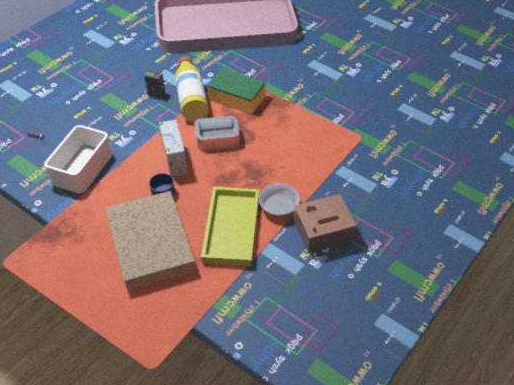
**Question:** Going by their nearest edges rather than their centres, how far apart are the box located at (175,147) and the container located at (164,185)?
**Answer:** 16 mm

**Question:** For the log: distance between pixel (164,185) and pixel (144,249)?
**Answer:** 164 mm

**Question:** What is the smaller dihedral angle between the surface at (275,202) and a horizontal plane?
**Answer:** 0°

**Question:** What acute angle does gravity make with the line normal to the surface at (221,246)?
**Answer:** 0°

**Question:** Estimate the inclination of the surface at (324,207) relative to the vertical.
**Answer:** 90°

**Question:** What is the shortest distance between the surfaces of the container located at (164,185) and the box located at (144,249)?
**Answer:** 6 mm

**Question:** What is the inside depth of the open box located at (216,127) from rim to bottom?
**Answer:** 22 mm

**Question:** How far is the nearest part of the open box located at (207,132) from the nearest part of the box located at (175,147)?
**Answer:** 31 mm

